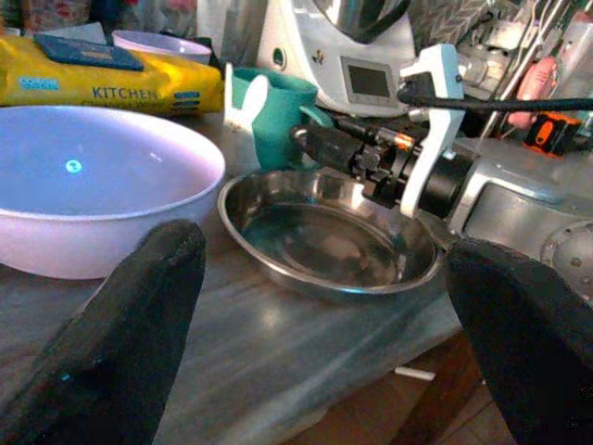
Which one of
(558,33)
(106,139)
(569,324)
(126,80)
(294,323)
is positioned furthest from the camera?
(558,33)

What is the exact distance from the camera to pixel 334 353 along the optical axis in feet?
0.672

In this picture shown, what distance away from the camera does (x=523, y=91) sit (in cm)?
77.7

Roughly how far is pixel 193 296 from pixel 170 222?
0.062ft

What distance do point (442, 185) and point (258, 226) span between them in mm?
133

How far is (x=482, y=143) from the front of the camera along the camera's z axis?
782 mm

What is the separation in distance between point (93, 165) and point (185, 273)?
0.204m

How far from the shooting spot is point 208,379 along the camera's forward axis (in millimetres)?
173

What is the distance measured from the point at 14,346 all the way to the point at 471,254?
0.623 ft

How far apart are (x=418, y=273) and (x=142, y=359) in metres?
0.208

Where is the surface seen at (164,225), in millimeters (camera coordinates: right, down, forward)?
(-33, 1, 91)

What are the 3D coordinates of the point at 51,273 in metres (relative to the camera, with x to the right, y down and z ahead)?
(-0.117, 0.025, 0.174)

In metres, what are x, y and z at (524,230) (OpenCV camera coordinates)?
(0.134, 0.006, 0.224)

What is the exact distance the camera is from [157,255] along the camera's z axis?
3.01 inches

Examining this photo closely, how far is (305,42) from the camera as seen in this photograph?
581mm

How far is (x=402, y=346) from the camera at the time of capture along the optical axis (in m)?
0.225

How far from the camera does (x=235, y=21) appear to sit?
69.1cm

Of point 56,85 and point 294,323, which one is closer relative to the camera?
point 294,323

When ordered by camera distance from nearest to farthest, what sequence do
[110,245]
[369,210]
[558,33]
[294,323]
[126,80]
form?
[110,245], [294,323], [369,210], [126,80], [558,33]

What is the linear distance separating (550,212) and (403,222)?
10.6 cm

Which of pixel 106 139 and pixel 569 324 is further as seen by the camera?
pixel 106 139

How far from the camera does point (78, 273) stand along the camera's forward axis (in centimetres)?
17.8
